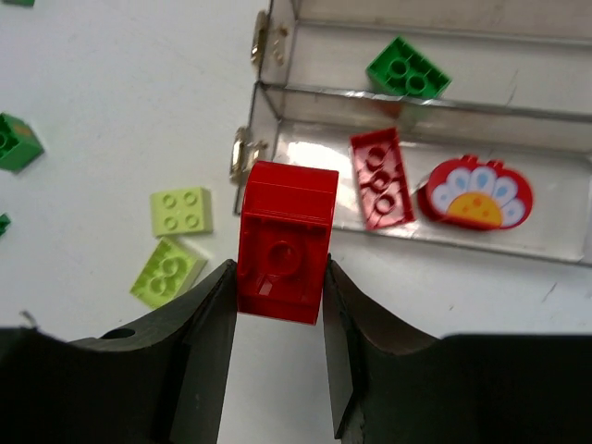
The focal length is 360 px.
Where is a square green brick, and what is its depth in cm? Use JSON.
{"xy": [181, 212], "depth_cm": 26.0}
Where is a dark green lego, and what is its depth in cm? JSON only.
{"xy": [21, 147], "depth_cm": 28.2}
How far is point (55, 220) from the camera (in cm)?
29.5
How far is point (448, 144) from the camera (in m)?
0.255
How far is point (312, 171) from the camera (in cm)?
13.3
